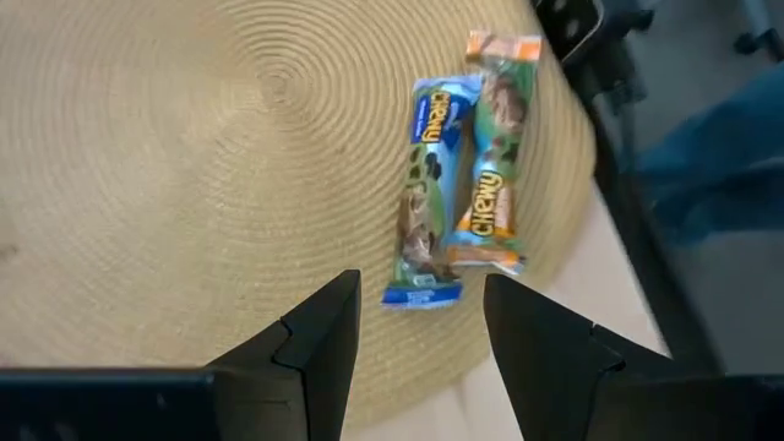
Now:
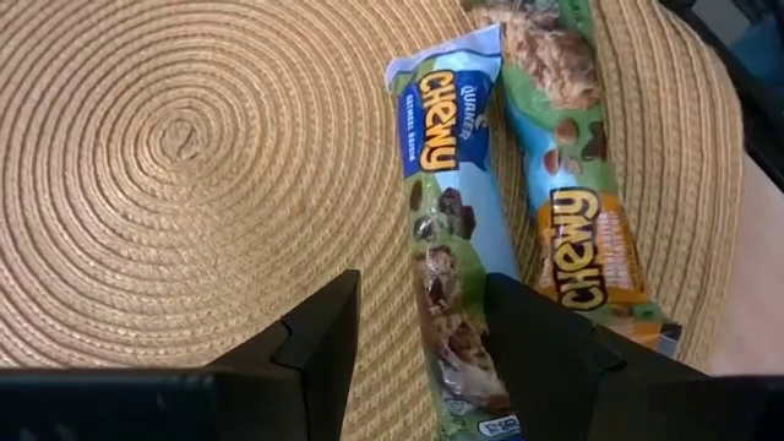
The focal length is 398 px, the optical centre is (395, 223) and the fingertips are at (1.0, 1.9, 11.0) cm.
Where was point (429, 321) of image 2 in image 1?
[405, 217]
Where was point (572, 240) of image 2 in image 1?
[485, 197]
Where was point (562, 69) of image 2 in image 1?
[507, 111]
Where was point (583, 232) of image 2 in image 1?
[492, 194]
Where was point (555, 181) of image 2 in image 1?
[486, 166]
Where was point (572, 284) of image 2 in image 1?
[479, 220]
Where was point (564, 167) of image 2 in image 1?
[492, 160]
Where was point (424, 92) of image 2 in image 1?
[432, 100]
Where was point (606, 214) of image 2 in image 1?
[505, 189]
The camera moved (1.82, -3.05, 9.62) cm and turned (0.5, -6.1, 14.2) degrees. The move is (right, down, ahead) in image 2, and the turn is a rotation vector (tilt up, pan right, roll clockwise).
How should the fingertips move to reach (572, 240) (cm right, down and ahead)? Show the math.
In image 1: (485, 197)
Lens distortion: small
Corrected for the turn = (485, 197) rotated by (-0.5, 6.1, -14.2) degrees = (521, 173)
Shift in y = 173 - 240 = -67 px
Pixels from centre = 173 - 223 = -50 px
Depth = (focal length × move down - pixels from centre × move ahead) / shift = (398 × (-3.05) - (-50) × 9.62) / (-67) = (-1213.9 - (-481)) / (-67) = -732.9 / (-67) = 10.9 cm
Right of the camera = (x - centre x) × depth / focal length = (572 - 395) × 10.9 / 398 = 4.8 cm
Down from the camera = (y - centre y) × depth / focal length = (240 - 223) × 10.9 / 398 = 0.5 cm
Offset = (right, down, depth) - fingertips = (4.8, 0.5, 10.9) - (1.0, 1.9, 11.0) = (3.8, -1.4, -0.1) cm
Is that point where the fingertips would close? maybe
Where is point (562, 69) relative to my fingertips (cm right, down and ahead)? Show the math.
In image 1: (507, 111)
Lens distortion: small
Corrected for the turn = (507, 111) rotated by (-0.5, 6.1, -14.2) degrees = (522, 81)
Shift in x = 522 - 562 = -40 px
Pixels from centre = 522 - 395 = 127 px
Depth = (focal length × move right - pixels from centre × move ahead) / shift = (398 × 1.82 - 127 × 9.62) / (-40) = (724.36 - 1221.74) / (-40) = -497.38 / (-40) = 12.4 cm
Right of the camera = (x - centre x) × depth / focal length = (562 - 395) × 12.4 / 398 = 5.2 cm
Down from the camera = (y - centre y) × depth / focal length = (69 - 223) × 12.4 / 398 = -4.8 cm
Offset = (right, down, depth) - fingertips = (5.2, -4.8, 12.4) - (1.0, 1.9, 11.0) = (4.2, -6.7, 1.4) cm
Is that point where the fingertips would close? no
